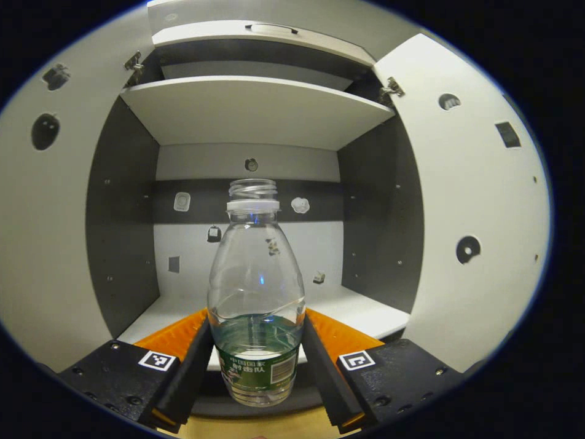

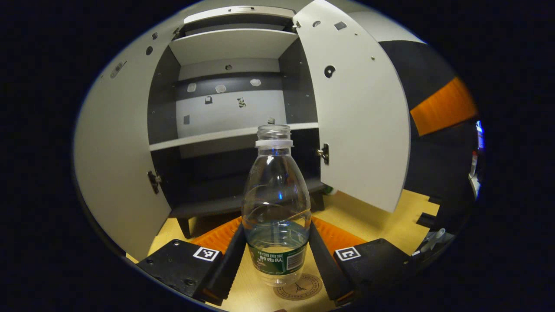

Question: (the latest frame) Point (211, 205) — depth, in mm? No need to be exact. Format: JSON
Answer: {"value_mm": 323}

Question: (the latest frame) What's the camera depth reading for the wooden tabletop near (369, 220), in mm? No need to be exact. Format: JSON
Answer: {"value_mm": 330}

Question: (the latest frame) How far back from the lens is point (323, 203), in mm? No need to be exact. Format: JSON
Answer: {"value_mm": 446}

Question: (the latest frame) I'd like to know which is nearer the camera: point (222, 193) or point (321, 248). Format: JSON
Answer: {"value": "point (321, 248)"}

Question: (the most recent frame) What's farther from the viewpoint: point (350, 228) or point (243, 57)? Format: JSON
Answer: {"value": "point (243, 57)"}

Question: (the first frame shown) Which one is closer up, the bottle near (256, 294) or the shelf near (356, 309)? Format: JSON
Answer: {"value": "bottle"}

